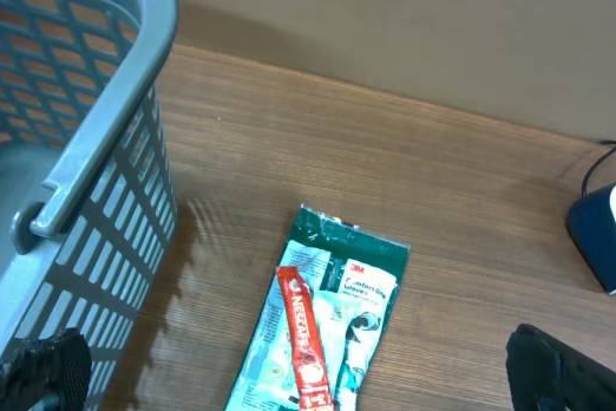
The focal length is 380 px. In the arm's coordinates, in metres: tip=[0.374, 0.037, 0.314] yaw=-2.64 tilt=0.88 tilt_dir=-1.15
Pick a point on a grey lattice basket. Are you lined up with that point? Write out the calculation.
Grey lattice basket: pixel (53, 200)
Spot straight below the gripper: (276, 374)
Offset right in the picture ≈ -0.097 m
Offset up in the picture ≈ 0.058 m
Picture right, in the arm's axes = (cos(yaw), sin(yaw)) = (cos(-2.64), sin(-2.64)) = (-0.877, -0.481)
Picture up, in the arm's axes = (-sin(yaw), cos(yaw)) = (0.481, -0.877)
Move = offset right × picture right + offset up × picture up = -0.097 × (-0.877, -0.481) + 0.058 × (0.481, -0.877) = (0.113, -0.004) m
Goal = tip + move = (0.374, 0.037) + (0.113, -0.004) = (0.487, 0.033) m
Length of the move = √(0.113² + (-0.004)²) = 0.113 m
Lined up (within 0.02 m)? 0.113 ≥ 0.02, so no
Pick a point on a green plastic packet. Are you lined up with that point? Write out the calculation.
Green plastic packet: pixel (349, 261)
Spot straight below the gripper: (276, 374)
Offset right in the picture ≈ 0.078 m
Offset up in the picture ≈ 0.119 m
Picture right, in the arm's axes = (cos(yaw), sin(yaw)) = (cos(-2.64), sin(-2.64)) = (-0.877, -0.481)
Picture up, in the arm's axes = (-sin(yaw), cos(yaw)) = (0.481, -0.877)
Move = offset right × picture right + offset up × picture up = 0.078 × (-0.877, -0.481) + 0.119 × (0.481, -0.877) = (-0.011, -0.142) m
Goal = tip + move = (0.374, 0.037) + (-0.011, -0.142) = (0.363, -0.105) m
Length of the move = √((-0.011)² + (-0.142)²) = 0.142 m
Lined up (within 0.02 m)? 0.142 ≥ 0.02, so no
